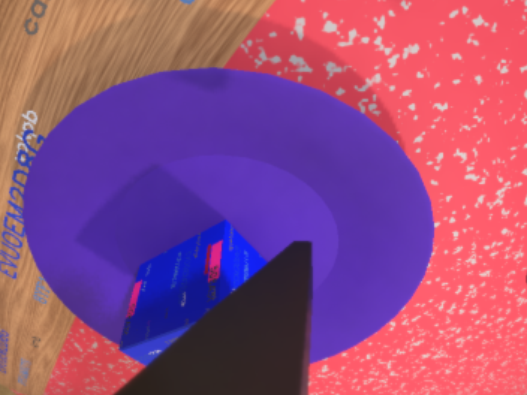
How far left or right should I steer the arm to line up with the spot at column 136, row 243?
0.132 m left
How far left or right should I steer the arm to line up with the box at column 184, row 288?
0.093 m left
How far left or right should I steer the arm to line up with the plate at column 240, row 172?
0.069 m left
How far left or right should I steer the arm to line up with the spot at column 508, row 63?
0.056 m right
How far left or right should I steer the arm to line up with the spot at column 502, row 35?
0.050 m right
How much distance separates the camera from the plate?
0.165 m
